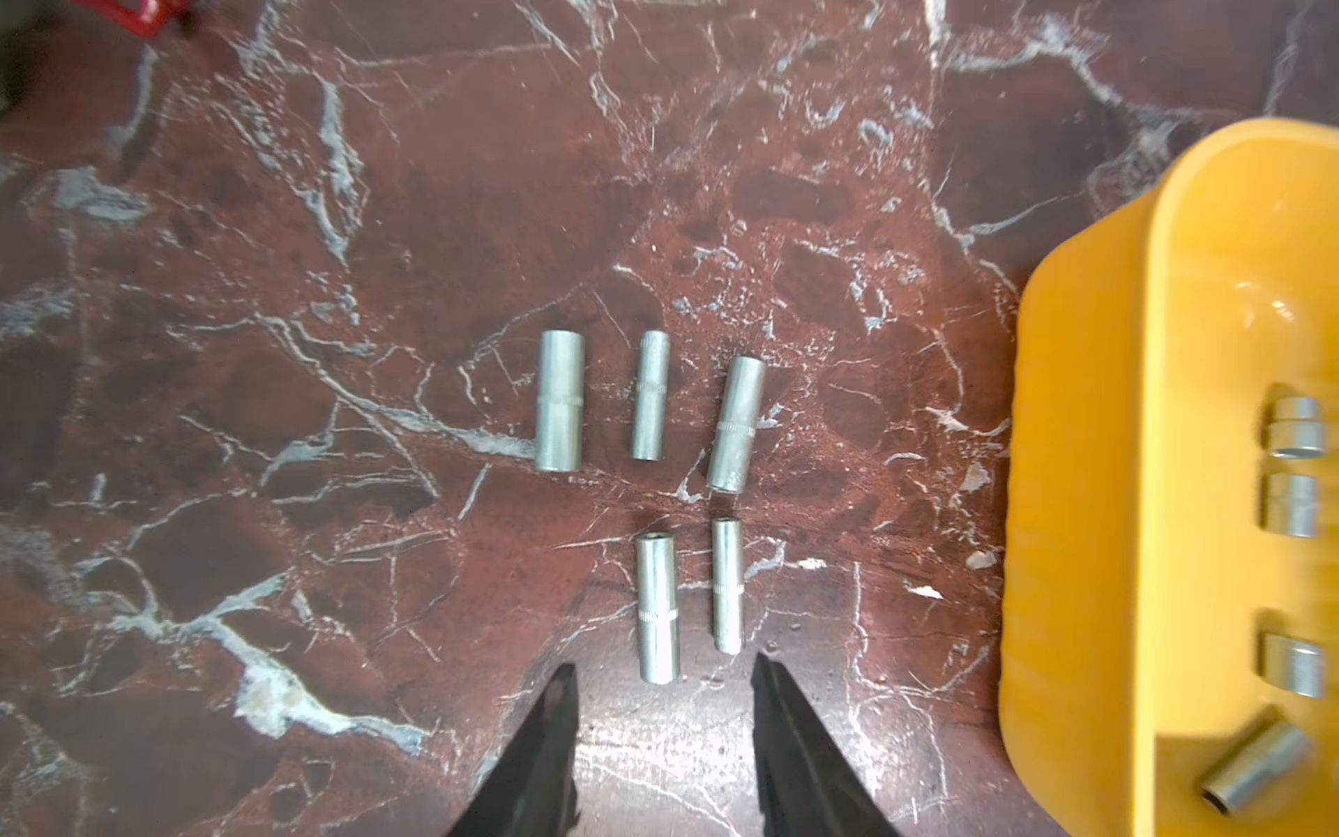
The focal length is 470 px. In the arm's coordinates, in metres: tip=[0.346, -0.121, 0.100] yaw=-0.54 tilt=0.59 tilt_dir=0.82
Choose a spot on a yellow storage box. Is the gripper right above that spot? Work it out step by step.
Yellow storage box: pixel (1178, 318)
Going straight down, the gripper lands at: (639, 588)
Offset right in the picture ≈ 0.242 m
Offset up in the picture ≈ 0.103 m
Picture right, in the arm's axes = (cos(yaw), sin(yaw)) = (cos(-0.54), sin(-0.54)) = (0.858, -0.514)
Picture up, in the arm's axes = (-sin(yaw), cos(yaw)) = (0.514, 0.858)
Move = offset right * picture right + offset up * picture up = 0.242 * (0.858, -0.514) + 0.103 * (0.514, 0.858) = (0.261, -0.036) m
Target = tip + move = (0.346, -0.121) + (0.261, -0.036) = (0.607, -0.157) m
Distance to move = sqrt(0.261^2 + (-0.036)^2) = 0.263 m
Lined up (within 0.02 m)? 0.263 >= 0.02, so no
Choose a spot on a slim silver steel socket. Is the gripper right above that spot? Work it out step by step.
Slim silver steel socket: pixel (653, 367)
Going straight down, the gripper lands at: (639, 588)
Offset right in the picture ≈ 0.004 m
Offset up in the picture ≈ 0.076 m
Picture right, in the arm's axes = (cos(yaw), sin(yaw)) = (cos(-0.54), sin(-0.54)) = (0.858, -0.514)
Picture up, in the arm's axes = (-sin(yaw), cos(yaw)) = (0.514, 0.858)
Move = offset right * picture right + offset up * picture up = 0.004 * (0.858, -0.514) + 0.076 * (0.514, 0.858) = (0.042, 0.063) m
Target = tip + move = (0.346, -0.121) + (0.042, 0.063) = (0.388, -0.058) m
Distance to move = sqrt(0.042^2 + 0.063^2) = 0.076 m
Lined up (within 0.02 m)? 0.076 >= 0.02, so no
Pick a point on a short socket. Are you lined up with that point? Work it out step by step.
Short socket: pixel (727, 472)
Going straight down, the gripper lands at: (639, 588)
Offset right in the picture ≈ 0.032 m
Offset up in the picture ≈ 0.039 m
Picture right, in the arm's axes = (cos(yaw), sin(yaw)) = (cos(-0.54), sin(-0.54)) = (0.858, -0.514)
Picture up, in the arm's axes = (-sin(yaw), cos(yaw)) = (0.514, 0.858)
Move = offset right * picture right + offset up * picture up = 0.032 * (0.858, -0.514) + 0.039 * (0.514, 0.858) = (0.048, 0.017) m
Target = tip + move = (0.346, -0.121) + (0.048, 0.017) = (0.394, -0.104) m
Distance to move = sqrt(0.048^2 + 0.017^2) = 0.051 m
Lined up (within 0.02 m)? 0.051 >= 0.02, so no
